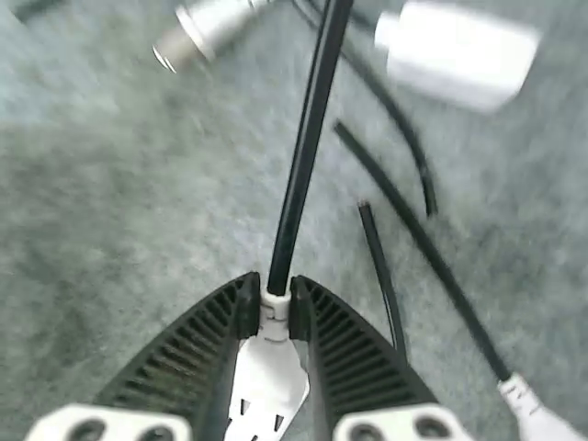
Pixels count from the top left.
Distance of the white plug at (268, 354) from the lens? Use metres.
0.135 m

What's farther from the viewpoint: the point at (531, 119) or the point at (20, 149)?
the point at (20, 149)

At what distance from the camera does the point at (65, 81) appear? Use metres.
0.213 m

